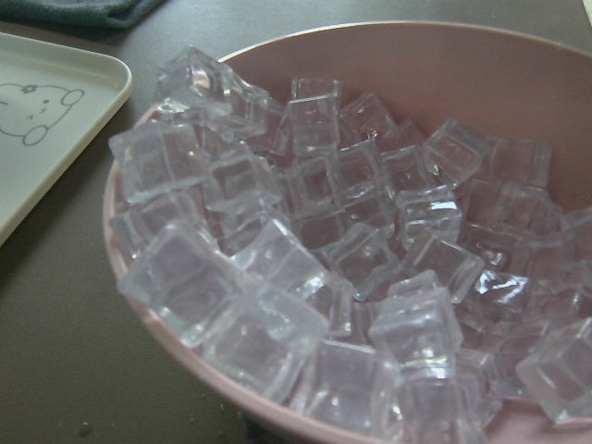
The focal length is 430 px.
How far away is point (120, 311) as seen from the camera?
0.214m

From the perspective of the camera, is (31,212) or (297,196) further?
(31,212)

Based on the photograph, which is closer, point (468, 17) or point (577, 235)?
point (577, 235)

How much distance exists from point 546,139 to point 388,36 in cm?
9.3

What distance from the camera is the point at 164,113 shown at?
0.546 feet

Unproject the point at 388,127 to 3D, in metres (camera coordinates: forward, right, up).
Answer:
(0.231, 0.050, 0.052)

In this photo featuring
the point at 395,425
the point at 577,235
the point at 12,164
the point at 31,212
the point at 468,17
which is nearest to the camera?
the point at 395,425

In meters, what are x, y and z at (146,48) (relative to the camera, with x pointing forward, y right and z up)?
(0.349, -0.122, 0.143)

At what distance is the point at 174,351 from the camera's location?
10.1 centimetres

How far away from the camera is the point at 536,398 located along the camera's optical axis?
12.5 centimetres

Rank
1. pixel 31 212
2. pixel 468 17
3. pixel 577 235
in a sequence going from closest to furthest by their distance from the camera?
1. pixel 577 235
2. pixel 31 212
3. pixel 468 17

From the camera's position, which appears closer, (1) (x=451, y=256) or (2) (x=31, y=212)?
(1) (x=451, y=256)

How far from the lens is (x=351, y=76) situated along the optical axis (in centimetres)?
22.6

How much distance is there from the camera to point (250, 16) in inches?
15.18

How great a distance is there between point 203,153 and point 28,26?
1.049 feet

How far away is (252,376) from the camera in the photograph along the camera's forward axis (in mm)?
104

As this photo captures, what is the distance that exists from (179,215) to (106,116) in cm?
19.7

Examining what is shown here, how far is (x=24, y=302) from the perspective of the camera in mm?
215

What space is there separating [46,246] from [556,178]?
0.882 ft

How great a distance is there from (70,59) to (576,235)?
0.355 m

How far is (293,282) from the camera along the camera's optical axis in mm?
141

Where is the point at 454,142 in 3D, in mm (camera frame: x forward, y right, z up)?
(217, 80, 41)

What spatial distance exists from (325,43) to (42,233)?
186mm
